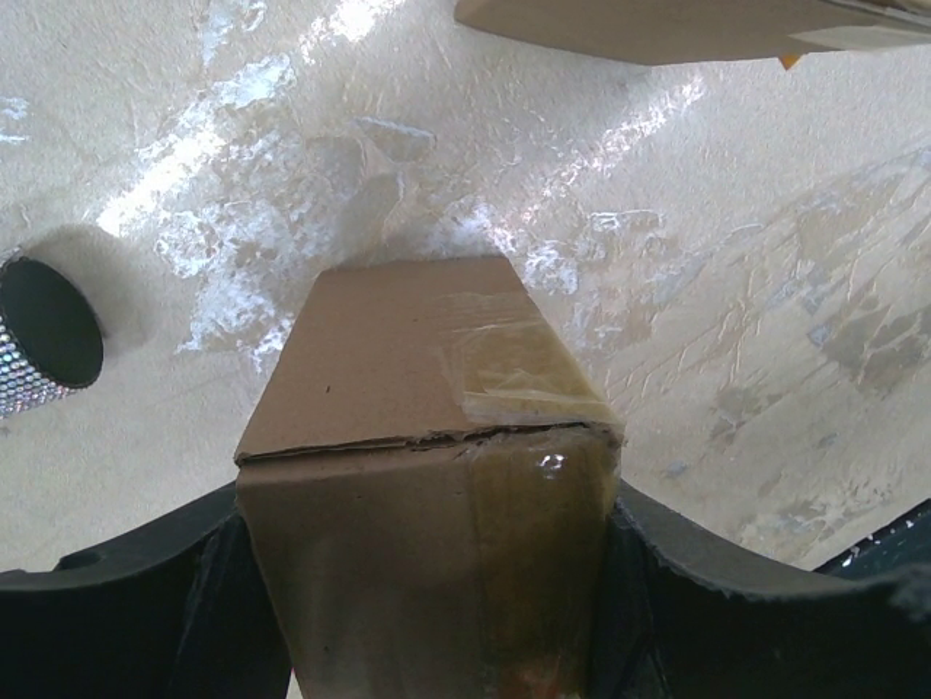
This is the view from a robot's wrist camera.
[request] How far are the gripper fingertips from the bigger taped box at [428, 457]? Answer in a sentence.
[reply] It measures 6.4 centimetres.
